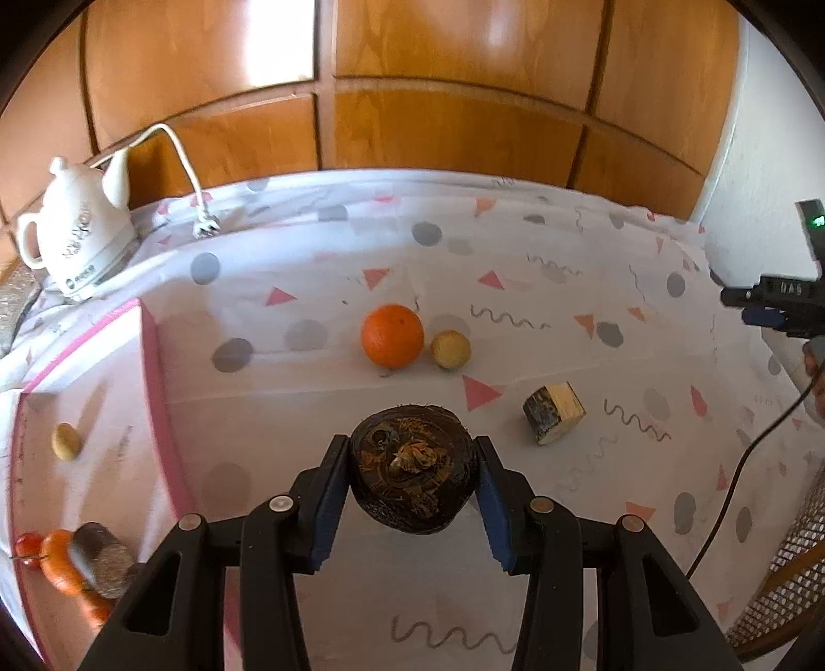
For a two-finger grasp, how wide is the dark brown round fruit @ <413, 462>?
Approx. 0.042 m.
